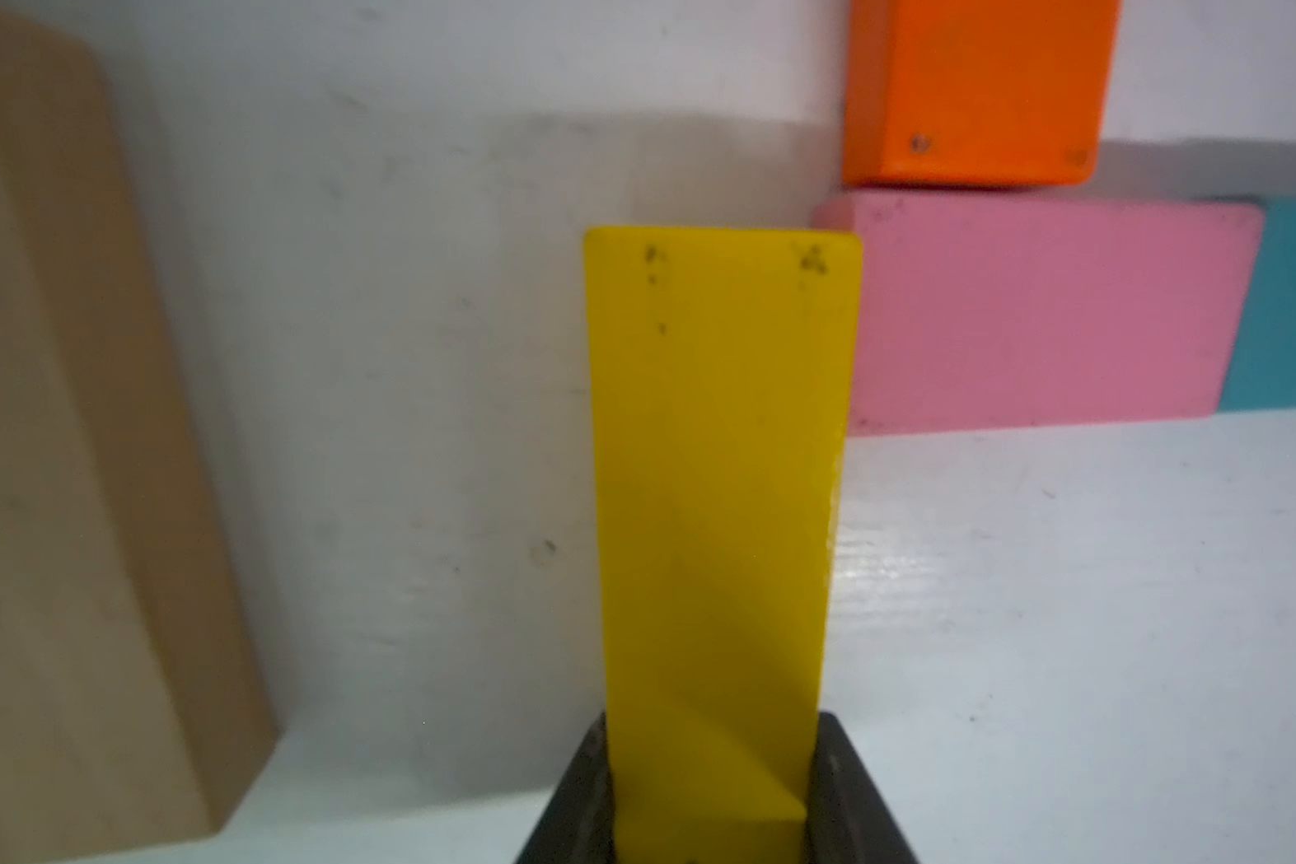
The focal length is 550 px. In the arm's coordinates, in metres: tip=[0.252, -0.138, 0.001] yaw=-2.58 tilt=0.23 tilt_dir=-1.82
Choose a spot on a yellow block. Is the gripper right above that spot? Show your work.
Yellow block: pixel (718, 498)
Spot straight below the gripper: (719, 741)
Error right in the image: about -0.002 m
Error up in the image: about 0.049 m
Image right, in the arm's axes = (cos(yaw), sin(yaw)) = (cos(-2.58), sin(-2.58)) = (-0.846, -0.533)
Image up, in the arm's axes = (-sin(yaw), cos(yaw)) = (0.533, -0.846)
Move = error right * image right + error up * image up = -0.002 * (-0.846, -0.533) + 0.049 * (0.533, -0.846) = (0.028, -0.040) m
New position = tip + move = (0.252, -0.138) + (0.028, -0.040) = (0.280, -0.178) m
Distance to move = sqrt(0.028^2 + (-0.040)^2) = 0.049 m
Lined up (within 0.02 m)? 0.049 >= 0.02, so no
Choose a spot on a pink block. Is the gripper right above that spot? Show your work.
Pink block: pixel (1038, 317)
Spot straight below the gripper: (719, 741)
Error right in the image: about 0.038 m
Error up in the image: about 0.068 m
Image right, in the arm's axes = (cos(yaw), sin(yaw)) = (cos(-2.58), sin(-2.58)) = (-0.846, -0.533)
Image up, in the arm's axes = (-sin(yaw), cos(yaw)) = (0.533, -0.846)
Move = error right * image right + error up * image up = 0.038 * (-0.846, -0.533) + 0.068 * (0.533, -0.846) = (0.004, -0.078) m
New position = tip + move = (0.252, -0.138) + (0.004, -0.078) = (0.256, -0.216) m
Distance to move = sqrt(0.004^2 + (-0.078)^2) = 0.078 m
Lined up (within 0.02 m)? 0.078 >= 0.02, so no
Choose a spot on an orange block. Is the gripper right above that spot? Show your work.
Orange block: pixel (982, 61)
Spot straight below the gripper: (719, 741)
Error right in the image: about 0.027 m
Error up in the image: about 0.094 m
Image right, in the arm's axes = (cos(yaw), sin(yaw)) = (cos(-2.58), sin(-2.58)) = (-0.846, -0.533)
Image up, in the arm's axes = (-sin(yaw), cos(yaw)) = (0.533, -0.846)
Move = error right * image right + error up * image up = 0.027 * (-0.846, -0.533) + 0.094 * (0.533, -0.846) = (0.027, -0.094) m
New position = tip + move = (0.252, -0.138) + (0.027, -0.094) = (0.279, -0.232) m
Distance to move = sqrt(0.027^2 + (-0.094)^2) = 0.098 m
Lined up (within 0.02 m)? 0.098 >= 0.02, so no
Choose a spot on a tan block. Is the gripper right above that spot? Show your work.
Tan block: pixel (62, 454)
Spot straight below the gripper: (719, 741)
Error right in the image: about -0.068 m
Error up in the image: about 0.058 m
Image right, in the arm's axes = (cos(yaw), sin(yaw)) = (cos(-2.58), sin(-2.58)) = (-0.846, -0.533)
Image up, in the arm's axes = (-sin(yaw), cos(yaw)) = (0.533, -0.846)
Move = error right * image right + error up * image up = -0.068 * (-0.846, -0.533) + 0.058 * (0.533, -0.846) = (0.088, -0.013) m
New position = tip + move = (0.252, -0.138) + (0.088, -0.013) = (0.340, -0.151) m
Distance to move = sqrt(0.088^2 + (-0.013)^2) = 0.089 m
Lined up (within 0.02 m)? 0.089 >= 0.02, so no
